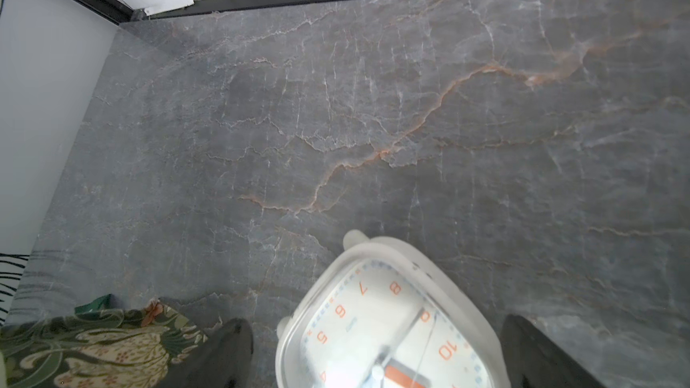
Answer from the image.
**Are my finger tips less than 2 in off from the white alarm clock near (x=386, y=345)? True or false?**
True

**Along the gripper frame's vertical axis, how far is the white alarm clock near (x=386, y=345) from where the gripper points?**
Down: 1.1 in

